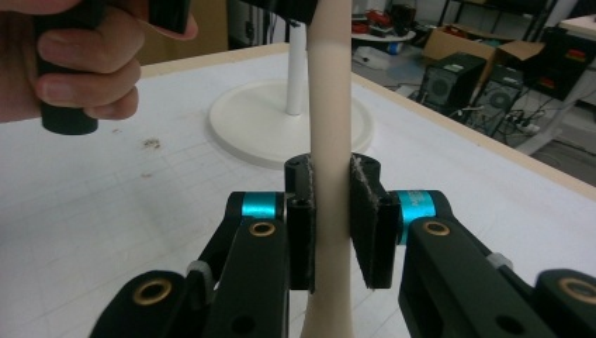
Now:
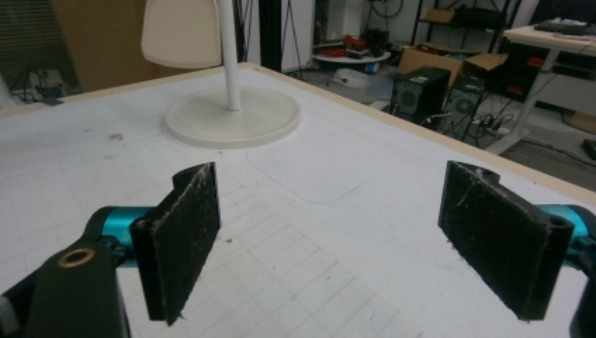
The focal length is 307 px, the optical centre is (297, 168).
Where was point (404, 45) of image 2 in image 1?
[430, 25]
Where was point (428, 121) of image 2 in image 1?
[458, 114]
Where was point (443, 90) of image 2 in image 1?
[475, 80]
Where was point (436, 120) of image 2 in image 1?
[467, 113]
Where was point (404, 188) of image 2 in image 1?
[529, 248]
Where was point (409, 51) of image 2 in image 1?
[438, 33]
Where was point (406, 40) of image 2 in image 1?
[434, 19]
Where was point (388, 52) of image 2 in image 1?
[413, 32]
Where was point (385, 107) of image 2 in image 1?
[412, 94]
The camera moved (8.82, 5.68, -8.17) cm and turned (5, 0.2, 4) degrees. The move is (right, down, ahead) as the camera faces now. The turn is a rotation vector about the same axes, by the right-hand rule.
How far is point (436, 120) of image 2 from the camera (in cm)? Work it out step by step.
Same point in image 1: (467, 113)
Lens distortion: small
With the camera's turn undone = (467, 113) rotated by (-5, -0.2, -4) degrees = (460, 129)
Disparity in x = 460 - 436 = 24 px
Pixels from centre = 460 - 297 = 163 px
Depth = (focal length * move right - pixels from centre * move ahead) / disparity = (307 * 8.82 - 163 * (-8.17)) / 24 = (2707.74 - (-1331.71)) / 24 = 4039.45 / 24 = 168.3 cm
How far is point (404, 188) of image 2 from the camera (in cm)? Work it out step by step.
Same point in image 1: (529, 248)
Lens distortion: small
With the camera's turn undone = (529, 248) rotated by (-5, -0.2, -4) degrees = (539, 260)
Disparity in x = 539 - 404 = 135 px
Pixels from centre = 539 - 297 = 242 px
Depth = (focal length * move right - pixels from centre * move ahead) / disparity = (307 * 8.82 - 242 * (-8.17)) / 135 = (2707.74 - (-1977.14)) / 135 = 4684.88 / 135 = 34.7 cm
